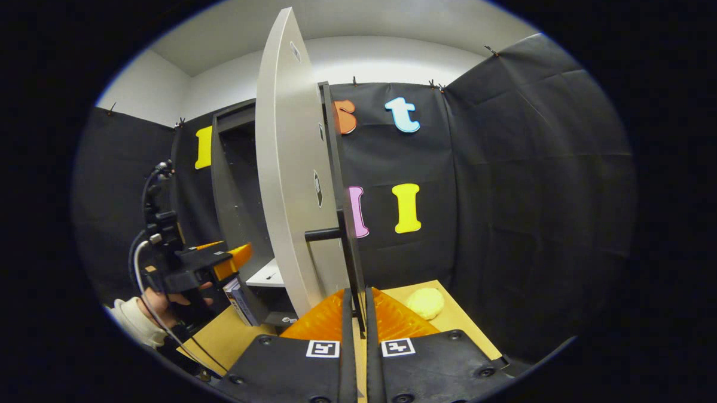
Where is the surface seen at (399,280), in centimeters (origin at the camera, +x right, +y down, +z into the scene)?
(27.2, 59.5, 114.6)

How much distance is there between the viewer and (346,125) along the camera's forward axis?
1178 mm

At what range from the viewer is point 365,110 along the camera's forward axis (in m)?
1.194

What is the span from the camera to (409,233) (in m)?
1.158

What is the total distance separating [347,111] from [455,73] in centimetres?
129.9

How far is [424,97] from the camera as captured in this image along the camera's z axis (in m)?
1.241

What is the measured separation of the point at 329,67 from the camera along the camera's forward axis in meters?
1.241

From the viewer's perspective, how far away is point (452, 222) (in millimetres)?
1167

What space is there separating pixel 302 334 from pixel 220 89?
6.657ft

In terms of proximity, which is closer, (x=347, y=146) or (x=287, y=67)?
(x=287, y=67)

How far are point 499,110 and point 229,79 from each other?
2105 mm

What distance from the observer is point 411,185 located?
3.841ft

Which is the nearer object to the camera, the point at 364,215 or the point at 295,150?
the point at 295,150

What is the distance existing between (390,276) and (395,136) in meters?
1.046

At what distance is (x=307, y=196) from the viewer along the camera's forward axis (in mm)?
188

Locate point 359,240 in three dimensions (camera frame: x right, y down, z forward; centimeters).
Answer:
(0.4, 27.0, 114.7)
